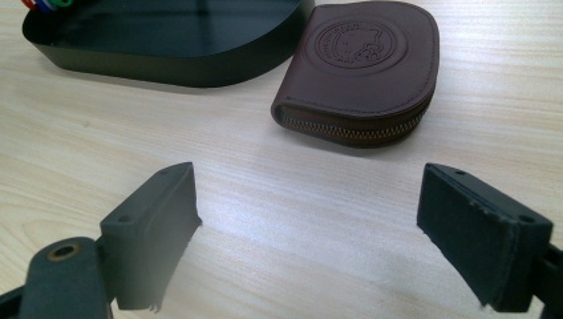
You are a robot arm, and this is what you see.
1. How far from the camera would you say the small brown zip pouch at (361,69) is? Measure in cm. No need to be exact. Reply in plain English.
The small brown zip pouch at (361,69) is at a depth of 16 centimetres.
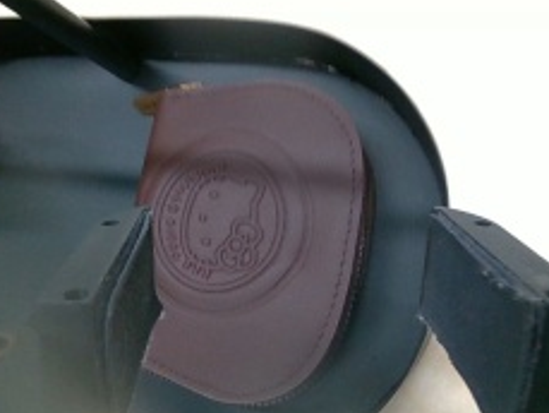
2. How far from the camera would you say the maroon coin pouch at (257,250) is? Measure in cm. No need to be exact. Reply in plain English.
The maroon coin pouch at (257,250) is at a depth of 17 centimetres.
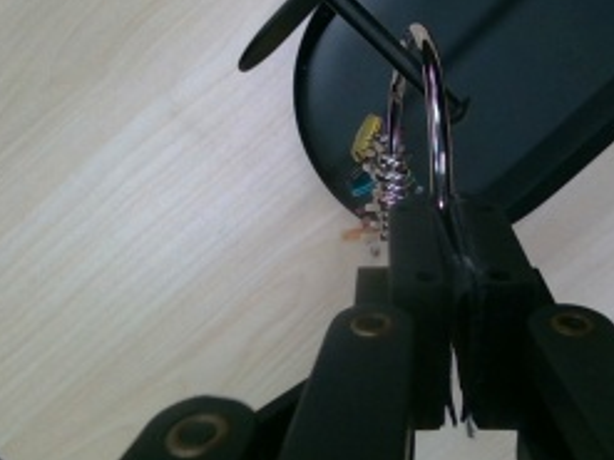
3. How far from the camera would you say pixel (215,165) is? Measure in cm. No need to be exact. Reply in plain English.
Pixel (215,165) is at a depth of 31 centimetres.
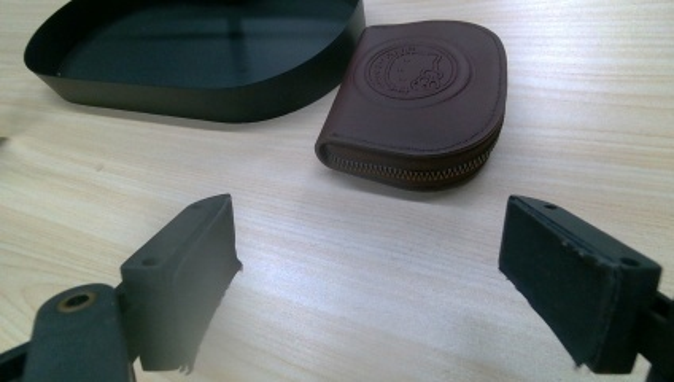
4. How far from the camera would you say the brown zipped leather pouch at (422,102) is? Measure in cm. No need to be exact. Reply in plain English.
The brown zipped leather pouch at (422,102) is at a depth of 17 centimetres.
